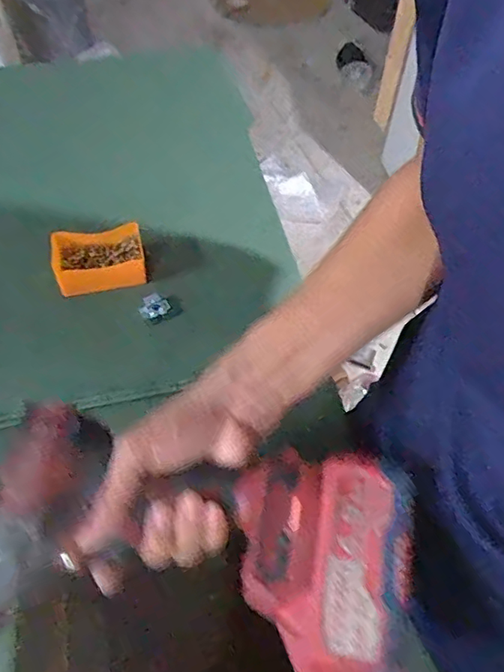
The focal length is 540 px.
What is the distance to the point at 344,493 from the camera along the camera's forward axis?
0.305m

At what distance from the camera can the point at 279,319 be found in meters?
0.374

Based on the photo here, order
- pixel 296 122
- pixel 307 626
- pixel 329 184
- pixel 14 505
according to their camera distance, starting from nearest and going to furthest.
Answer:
pixel 307 626 → pixel 14 505 → pixel 329 184 → pixel 296 122

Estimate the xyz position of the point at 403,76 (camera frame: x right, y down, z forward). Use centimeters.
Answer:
(46.6, -80.2, 166.6)

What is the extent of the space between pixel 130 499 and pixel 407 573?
160 mm

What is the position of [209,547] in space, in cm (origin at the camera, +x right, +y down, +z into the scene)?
(-2.6, 12.8, 32.6)

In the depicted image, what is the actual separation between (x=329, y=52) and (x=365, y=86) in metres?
0.191

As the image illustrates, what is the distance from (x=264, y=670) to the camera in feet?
2.006

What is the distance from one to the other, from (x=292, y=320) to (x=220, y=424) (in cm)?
8.6

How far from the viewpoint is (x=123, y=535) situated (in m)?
0.321

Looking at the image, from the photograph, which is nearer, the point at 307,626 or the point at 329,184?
the point at 307,626

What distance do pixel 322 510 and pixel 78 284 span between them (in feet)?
1.236

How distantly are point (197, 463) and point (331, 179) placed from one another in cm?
157.2

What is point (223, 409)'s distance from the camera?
13.69 inches

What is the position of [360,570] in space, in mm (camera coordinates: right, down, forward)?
(58, 125, 288)

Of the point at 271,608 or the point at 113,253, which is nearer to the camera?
the point at 271,608

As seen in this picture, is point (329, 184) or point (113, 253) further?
point (329, 184)

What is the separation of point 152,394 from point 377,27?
2.081 metres

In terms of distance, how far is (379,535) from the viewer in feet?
0.965

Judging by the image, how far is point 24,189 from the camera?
2.081 feet

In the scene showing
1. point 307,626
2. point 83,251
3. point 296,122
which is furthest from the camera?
point 296,122

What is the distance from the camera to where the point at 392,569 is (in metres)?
0.288

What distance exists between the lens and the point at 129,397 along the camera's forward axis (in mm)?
521
